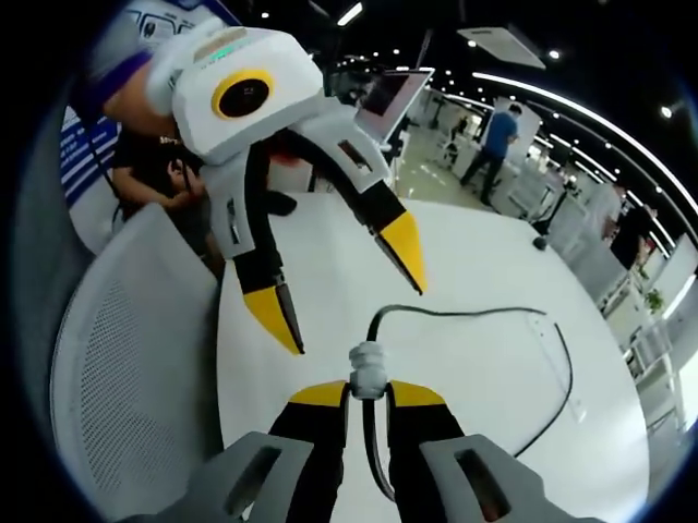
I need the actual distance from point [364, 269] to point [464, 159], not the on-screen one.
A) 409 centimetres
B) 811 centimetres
A
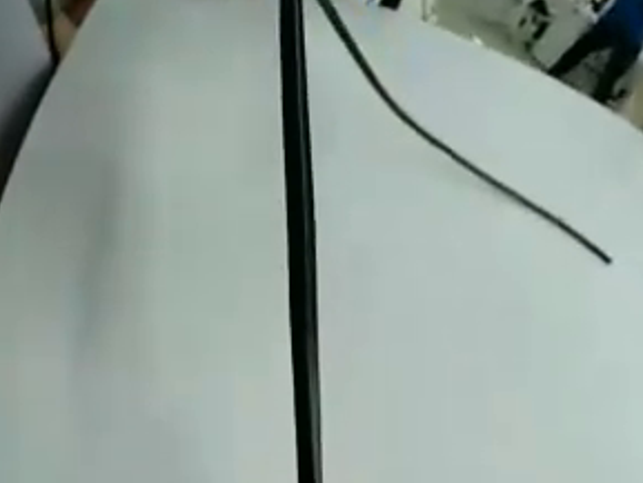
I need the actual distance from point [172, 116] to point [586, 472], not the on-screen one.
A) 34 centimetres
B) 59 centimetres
A
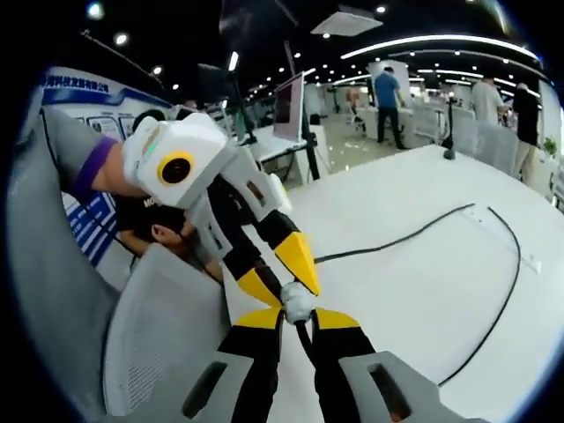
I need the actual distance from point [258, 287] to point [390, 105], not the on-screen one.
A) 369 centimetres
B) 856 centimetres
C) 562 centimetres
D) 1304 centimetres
A
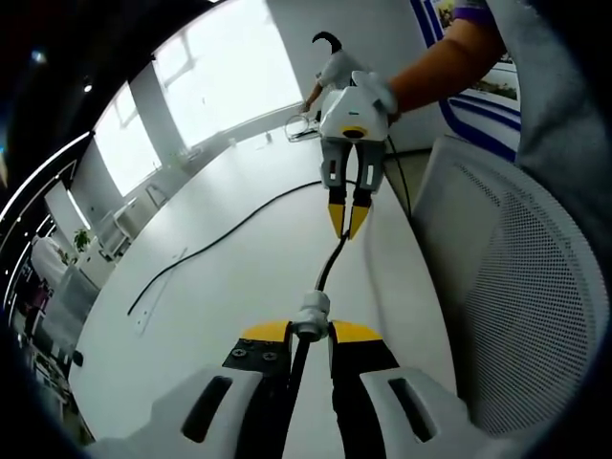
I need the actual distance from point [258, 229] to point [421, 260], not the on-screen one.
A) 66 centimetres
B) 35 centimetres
B
